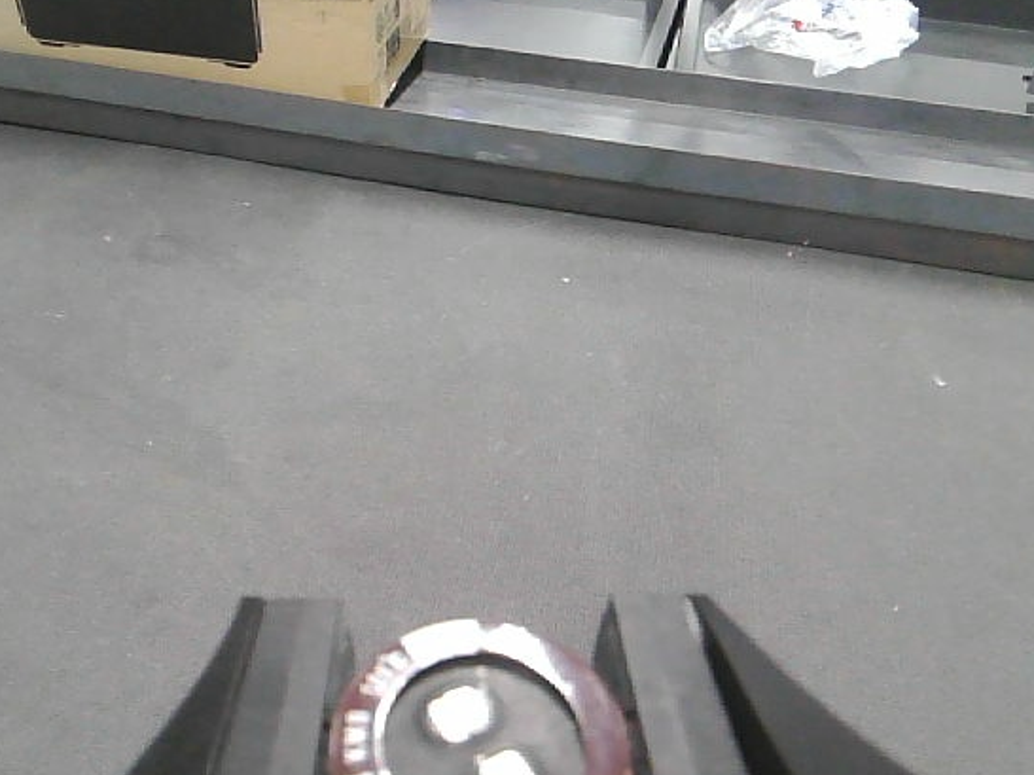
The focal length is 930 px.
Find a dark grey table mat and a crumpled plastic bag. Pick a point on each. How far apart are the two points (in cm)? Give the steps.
Dark grey table mat: at (438, 366), depth ≈ 71.5 cm
Crumpled plastic bag: at (813, 21), depth ≈ 140.5 cm
Offset in the image plane ≈ 77.0 cm
Depth offset = 140.5 - 71.5 = 69.0 cm
Distance = √(offset in the image plane² + depth offset²) = √(77.0² + 69.0²) = 103.4 cm
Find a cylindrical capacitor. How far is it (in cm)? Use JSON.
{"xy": [478, 755], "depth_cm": 8.9}
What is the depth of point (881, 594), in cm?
57.5
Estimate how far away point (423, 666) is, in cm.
9.5
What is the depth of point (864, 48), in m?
1.34
